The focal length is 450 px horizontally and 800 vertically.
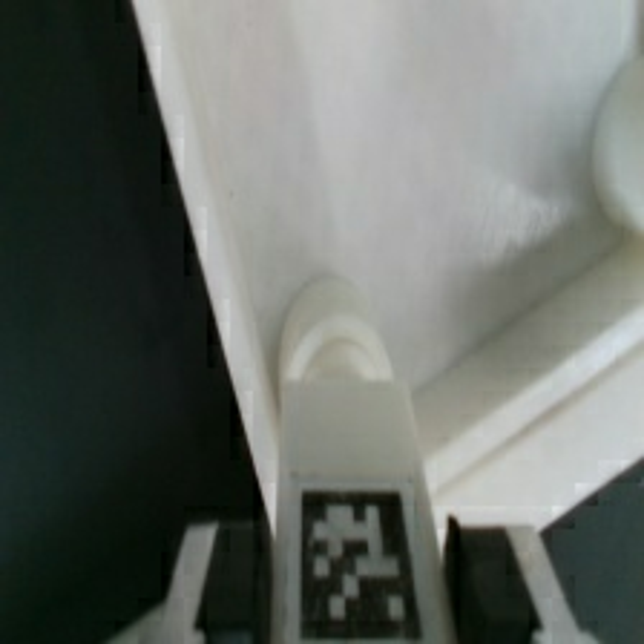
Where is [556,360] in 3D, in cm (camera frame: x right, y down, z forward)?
(7.1, 0.8, 14.2)

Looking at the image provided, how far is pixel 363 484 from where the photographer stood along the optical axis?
76 millimetres

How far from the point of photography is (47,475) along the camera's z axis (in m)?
0.148

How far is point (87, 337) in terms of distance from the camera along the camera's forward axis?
143mm

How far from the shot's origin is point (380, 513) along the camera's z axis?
0.074 m

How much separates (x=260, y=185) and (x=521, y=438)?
0.305 feet

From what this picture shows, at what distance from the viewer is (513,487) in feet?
0.470

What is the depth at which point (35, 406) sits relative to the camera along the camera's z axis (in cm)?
14.4

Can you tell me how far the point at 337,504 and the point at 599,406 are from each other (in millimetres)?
109

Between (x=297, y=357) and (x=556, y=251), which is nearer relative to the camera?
(x=297, y=357)

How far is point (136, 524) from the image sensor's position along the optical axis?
156 millimetres

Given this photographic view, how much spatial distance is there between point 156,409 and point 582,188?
15.2 cm

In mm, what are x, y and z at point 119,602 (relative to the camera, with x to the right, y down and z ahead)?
(-72, 56, 159)

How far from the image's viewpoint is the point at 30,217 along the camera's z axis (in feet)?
0.444

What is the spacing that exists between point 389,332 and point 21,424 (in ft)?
0.396

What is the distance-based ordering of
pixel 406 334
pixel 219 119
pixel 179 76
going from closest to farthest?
pixel 179 76 → pixel 219 119 → pixel 406 334

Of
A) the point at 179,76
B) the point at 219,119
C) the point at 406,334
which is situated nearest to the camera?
the point at 179,76

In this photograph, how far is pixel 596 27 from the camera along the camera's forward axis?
0.151 metres

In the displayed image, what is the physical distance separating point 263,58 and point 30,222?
0.245ft

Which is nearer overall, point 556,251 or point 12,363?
point 12,363

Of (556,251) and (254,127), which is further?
(556,251)

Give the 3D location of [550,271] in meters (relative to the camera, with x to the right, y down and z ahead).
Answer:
(0.081, -0.009, 0.164)

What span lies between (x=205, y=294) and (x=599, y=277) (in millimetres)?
135
